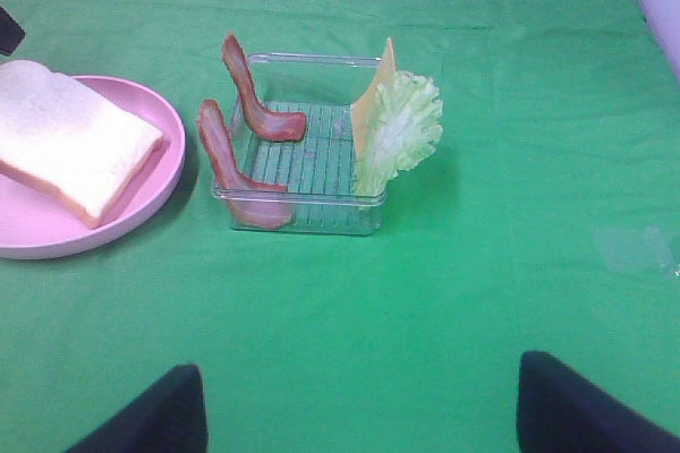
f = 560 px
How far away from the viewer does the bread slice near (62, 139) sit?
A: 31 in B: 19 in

B

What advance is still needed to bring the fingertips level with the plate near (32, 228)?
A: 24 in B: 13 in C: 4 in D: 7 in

B

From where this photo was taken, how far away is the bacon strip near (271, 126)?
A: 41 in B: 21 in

B

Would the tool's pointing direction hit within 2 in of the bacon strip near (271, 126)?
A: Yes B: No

B

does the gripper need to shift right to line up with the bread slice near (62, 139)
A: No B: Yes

A

